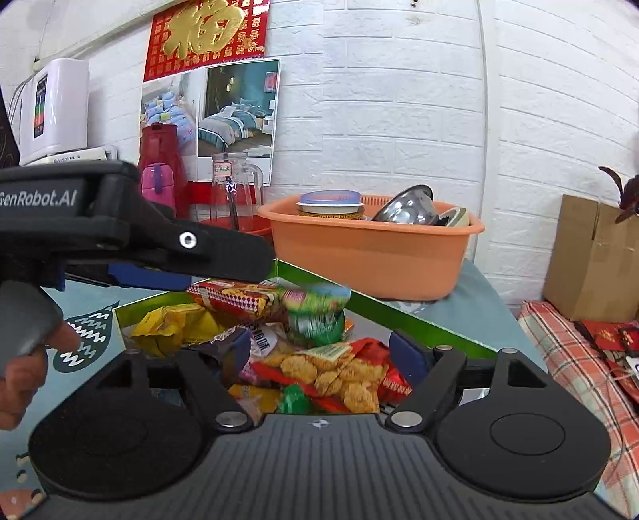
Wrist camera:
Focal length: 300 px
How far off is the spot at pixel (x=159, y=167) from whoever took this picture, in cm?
42.1 cm
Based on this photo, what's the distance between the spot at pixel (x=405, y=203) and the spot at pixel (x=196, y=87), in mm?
512 mm
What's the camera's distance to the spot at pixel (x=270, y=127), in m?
0.521 m
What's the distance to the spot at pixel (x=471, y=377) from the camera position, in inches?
3.1 in
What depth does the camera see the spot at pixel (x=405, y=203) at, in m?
0.338 m
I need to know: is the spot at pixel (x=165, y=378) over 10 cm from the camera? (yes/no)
no
